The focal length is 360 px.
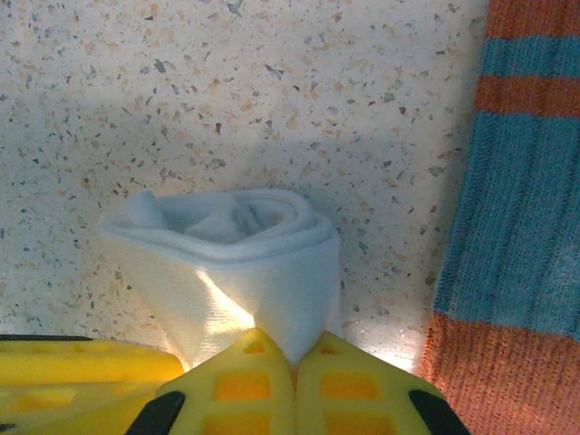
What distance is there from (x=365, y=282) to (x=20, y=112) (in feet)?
0.470

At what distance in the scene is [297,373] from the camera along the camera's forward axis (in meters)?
0.069

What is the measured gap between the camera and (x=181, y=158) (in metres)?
0.124

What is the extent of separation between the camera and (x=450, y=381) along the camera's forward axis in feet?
0.343

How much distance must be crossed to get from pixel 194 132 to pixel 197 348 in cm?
7.0

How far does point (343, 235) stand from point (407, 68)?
0.178ft

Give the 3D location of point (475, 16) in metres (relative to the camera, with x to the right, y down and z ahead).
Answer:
(0.052, -0.058, 0.100)

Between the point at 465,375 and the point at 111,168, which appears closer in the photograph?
the point at 465,375

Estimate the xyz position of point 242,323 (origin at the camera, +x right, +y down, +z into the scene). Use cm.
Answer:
(-1.2, 2.5, 8.7)

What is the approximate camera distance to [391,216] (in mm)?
113

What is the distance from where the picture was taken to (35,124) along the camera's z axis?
134mm

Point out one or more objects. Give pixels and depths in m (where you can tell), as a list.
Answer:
- flat sock [526, 227]: 0.095 m
- bunched white sock [227, 240]

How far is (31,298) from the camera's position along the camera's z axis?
147 millimetres

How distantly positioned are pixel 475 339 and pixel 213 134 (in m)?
0.104

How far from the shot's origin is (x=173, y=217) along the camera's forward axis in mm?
105

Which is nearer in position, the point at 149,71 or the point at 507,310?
the point at 507,310

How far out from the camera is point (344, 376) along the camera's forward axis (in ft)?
0.231

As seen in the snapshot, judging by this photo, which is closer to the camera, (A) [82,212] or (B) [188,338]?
(B) [188,338]
